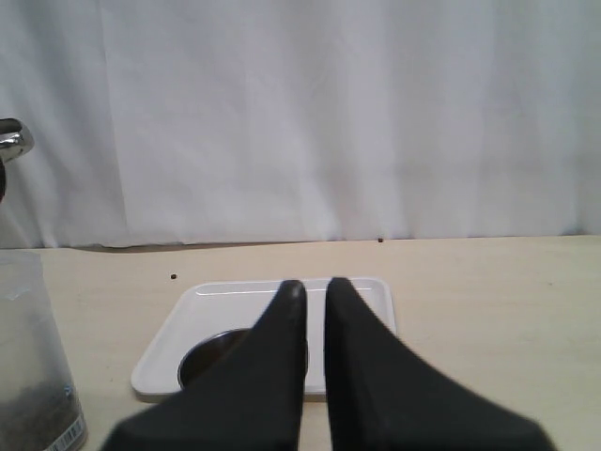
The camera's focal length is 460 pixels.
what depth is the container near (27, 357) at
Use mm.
Estimated at 328 mm.
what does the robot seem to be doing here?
the gripper seems to be reaching toward a dark round bowl-like object on a table, maybe to pick it up.
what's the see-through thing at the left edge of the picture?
it looks like a clear container with something dark in the bottom.
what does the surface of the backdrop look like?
it's a plain pale fabric-like sheet with soft vertical folds and wrinkles.
